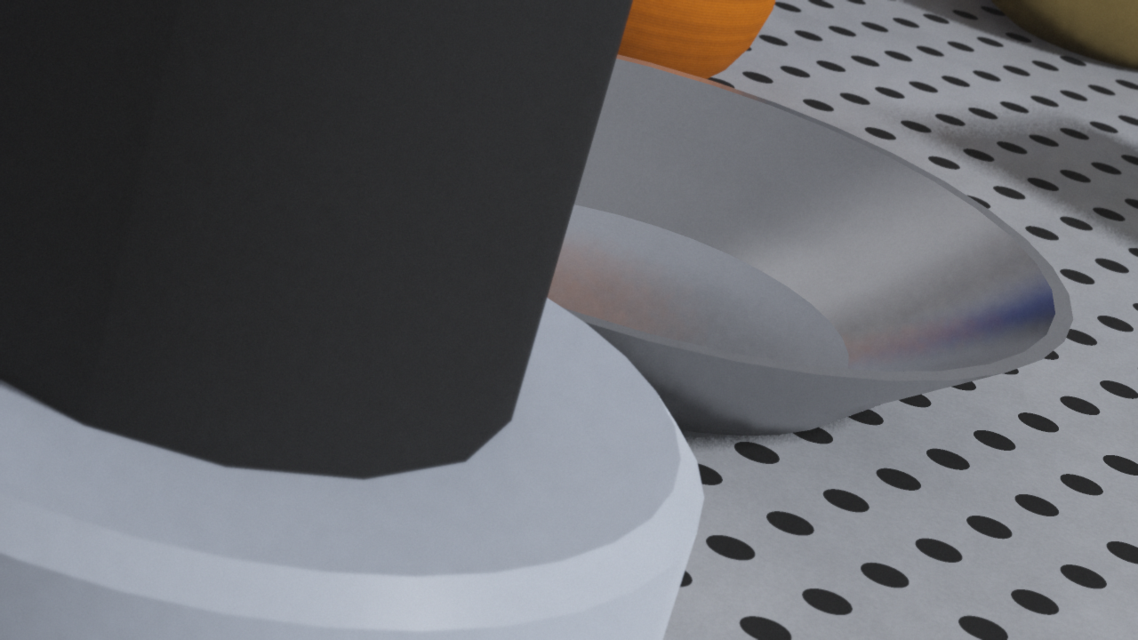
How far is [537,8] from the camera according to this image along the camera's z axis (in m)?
0.290

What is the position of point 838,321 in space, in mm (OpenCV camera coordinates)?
(46, 0, 485)

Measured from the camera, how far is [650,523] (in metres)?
0.314

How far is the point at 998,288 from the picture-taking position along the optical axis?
18.75 inches

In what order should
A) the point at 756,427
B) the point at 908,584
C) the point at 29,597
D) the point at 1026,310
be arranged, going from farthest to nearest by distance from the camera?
the point at 1026,310, the point at 756,427, the point at 908,584, the point at 29,597

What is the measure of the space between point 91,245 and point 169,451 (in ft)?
0.076

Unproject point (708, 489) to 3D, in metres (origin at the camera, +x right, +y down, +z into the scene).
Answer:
(0.020, 0.025, 0.415)

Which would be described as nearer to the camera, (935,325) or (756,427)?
(756,427)

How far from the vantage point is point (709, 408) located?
1.389ft

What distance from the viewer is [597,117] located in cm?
31.5

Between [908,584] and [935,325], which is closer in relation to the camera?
[908,584]

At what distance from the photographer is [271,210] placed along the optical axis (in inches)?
11.30

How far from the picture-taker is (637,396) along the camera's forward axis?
0.346 metres

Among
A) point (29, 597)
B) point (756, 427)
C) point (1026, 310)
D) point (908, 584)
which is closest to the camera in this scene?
point (29, 597)

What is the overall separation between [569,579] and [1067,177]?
0.354 meters

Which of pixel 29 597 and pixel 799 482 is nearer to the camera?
pixel 29 597

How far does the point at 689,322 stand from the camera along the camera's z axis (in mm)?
466

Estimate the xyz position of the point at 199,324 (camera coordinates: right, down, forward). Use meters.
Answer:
(-0.038, 0.001, 0.292)

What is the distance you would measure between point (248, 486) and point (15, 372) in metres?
0.029

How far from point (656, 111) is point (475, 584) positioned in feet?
0.799

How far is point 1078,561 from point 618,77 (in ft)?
0.470

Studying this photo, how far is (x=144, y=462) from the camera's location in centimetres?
29.3
